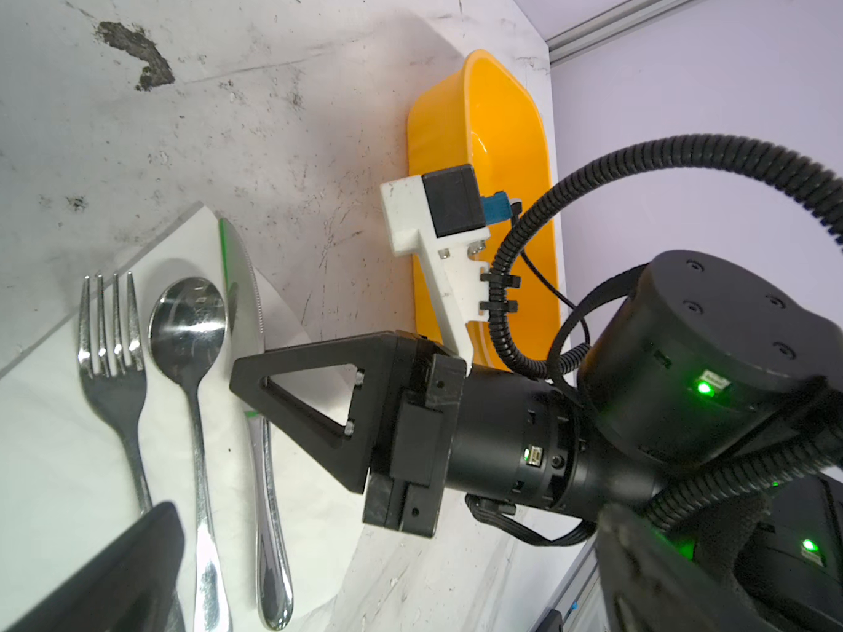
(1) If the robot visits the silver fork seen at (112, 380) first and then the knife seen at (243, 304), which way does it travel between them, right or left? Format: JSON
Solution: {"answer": "right"}
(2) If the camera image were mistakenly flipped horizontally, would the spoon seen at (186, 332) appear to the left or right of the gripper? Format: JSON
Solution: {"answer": "right"}
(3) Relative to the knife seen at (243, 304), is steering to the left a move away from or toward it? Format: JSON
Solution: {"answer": "toward"}
